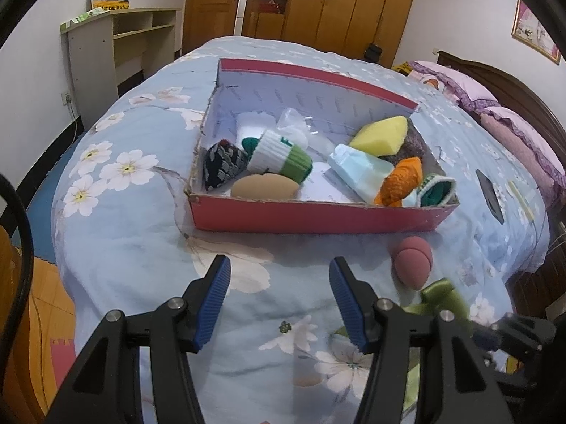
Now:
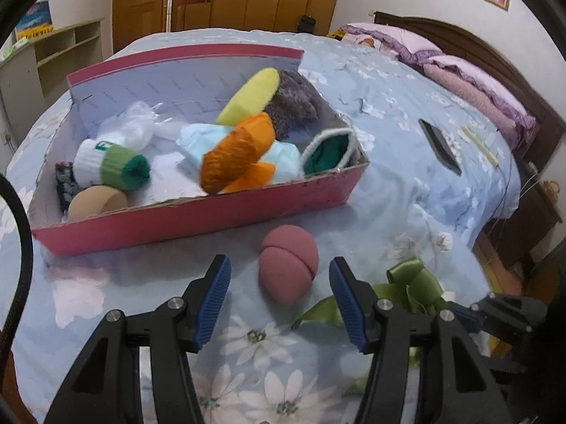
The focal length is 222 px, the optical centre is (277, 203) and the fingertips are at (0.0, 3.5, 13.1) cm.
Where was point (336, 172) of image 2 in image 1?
[443, 206]
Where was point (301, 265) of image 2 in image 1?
[428, 263]
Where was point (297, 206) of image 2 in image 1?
[413, 225]
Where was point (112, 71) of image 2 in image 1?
[266, 71]
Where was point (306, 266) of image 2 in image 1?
[430, 267]
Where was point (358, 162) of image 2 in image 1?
[453, 202]
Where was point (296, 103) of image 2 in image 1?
[414, 148]
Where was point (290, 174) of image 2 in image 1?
[410, 202]
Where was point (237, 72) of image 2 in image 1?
[368, 108]
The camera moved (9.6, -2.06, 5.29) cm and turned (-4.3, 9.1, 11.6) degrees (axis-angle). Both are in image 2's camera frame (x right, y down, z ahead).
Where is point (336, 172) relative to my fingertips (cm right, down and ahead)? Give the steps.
Match in image 1: (443, 206)
Lens distortion: too large to triangulate
Depth: about 15.2 cm
Right of the camera = (x - centre x) * depth / focal length = (336 - 277) * 15.2 / 222 = 4.0 cm
Down from the camera = (y - centre y) * depth / focal length = (172 - 203) * 15.2 / 222 = -2.1 cm
Offset = (right, down, depth) - fingertips = (4.0, -2.1, 15.2) - (0.0, 3.5, 13.1) = (4.0, -5.6, 2.1) cm
Between the fingers? no
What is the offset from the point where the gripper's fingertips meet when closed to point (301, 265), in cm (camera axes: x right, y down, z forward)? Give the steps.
Match in image 1: (428, 263)
Lens distortion: too large to triangulate
Depth: about 12.2 cm
Right of the camera: about 1.3 cm
Down from the camera: about 3.6 cm
Offset = (right, down, depth) - fingertips = (1.3, 3.6, 12.2) - (0.0, 3.5, 13.1) = (1.3, 0.1, -0.9) cm
Between the fingers? yes
